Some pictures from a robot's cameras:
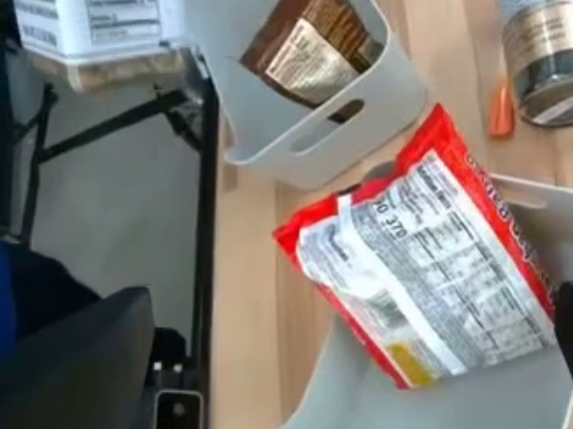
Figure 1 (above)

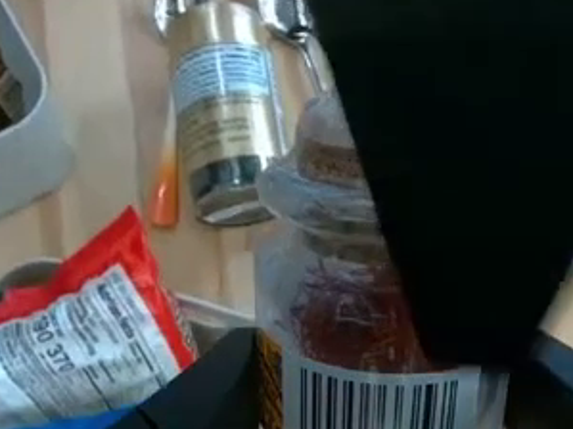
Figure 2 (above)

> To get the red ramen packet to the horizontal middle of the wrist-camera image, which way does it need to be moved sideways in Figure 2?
Right.
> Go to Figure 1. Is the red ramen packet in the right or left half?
Right.
